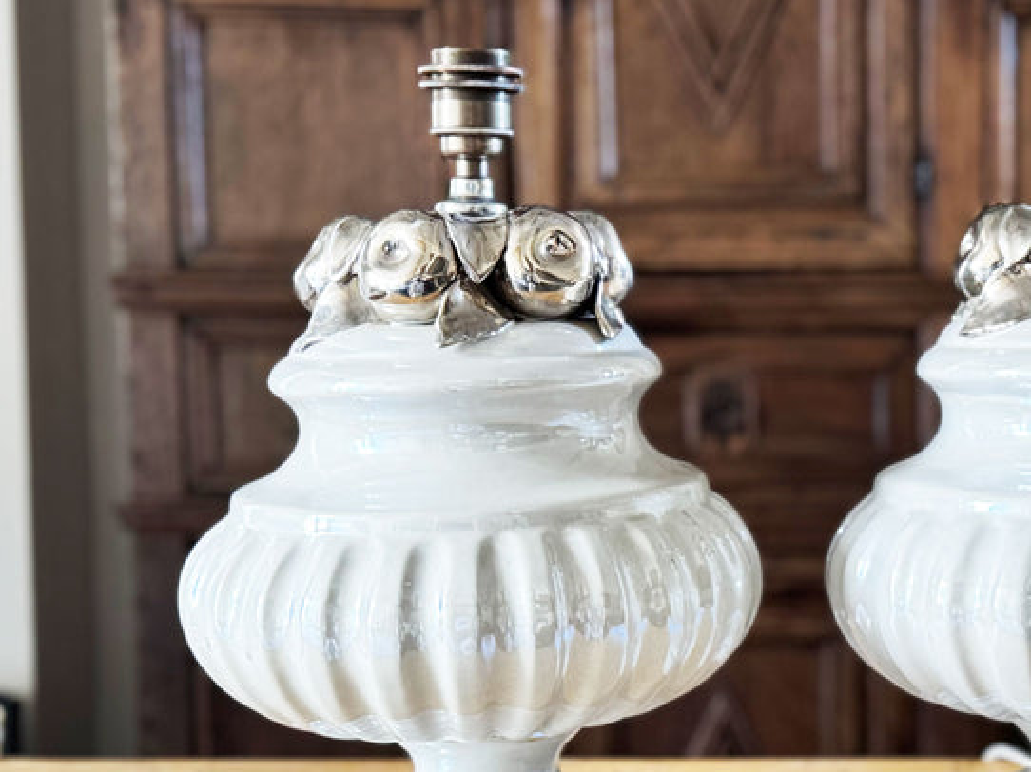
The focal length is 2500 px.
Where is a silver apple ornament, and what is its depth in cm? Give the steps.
Position in the image: (408, 267)
Edge pixels: (400, 322), (415, 212)
Apparent span = √((415 - 400)² + (322 - 212)²) = 111 px
Real span ≈ 4.5 cm
Distance from the camera = focal length × real span / apparent span = 2500 × 4.5 / 111 = 101.4 cm
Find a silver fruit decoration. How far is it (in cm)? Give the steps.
Position in the image: (465, 240)
Edge pixels: (293, 278), (602, 217)
Apparent span = √((602 - 293)² + (278 - 217)²) = 315 px
Real span ≈ 12.8 cm
Distance from the camera = focal length × real span / apparent span = 2500 × 12.8 / 315 = 101.6 cm
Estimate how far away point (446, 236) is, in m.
1.006
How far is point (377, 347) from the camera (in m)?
1.009
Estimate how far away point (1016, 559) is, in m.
0.990
